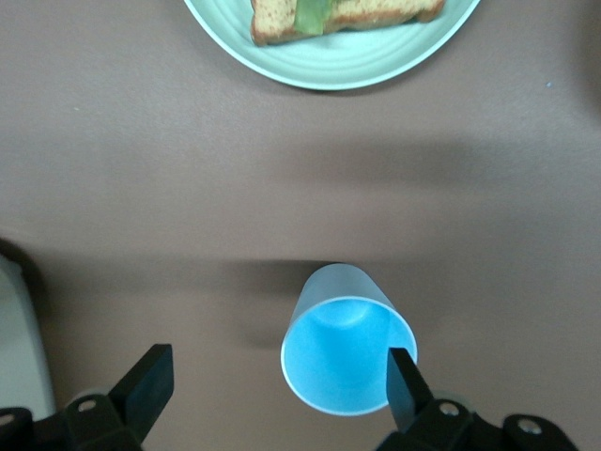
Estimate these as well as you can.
Input: Ignoring left-right and up-down, how far ahead of the fingers along the tool axis is the blue cup?
A) 81 mm
B) 183 mm
C) 122 mm
D) 54 mm
Output: C)
Input: With a tolerance of 30 mm, is the gripper pointed at the blue cup?
A) Yes
B) No
Output: B)
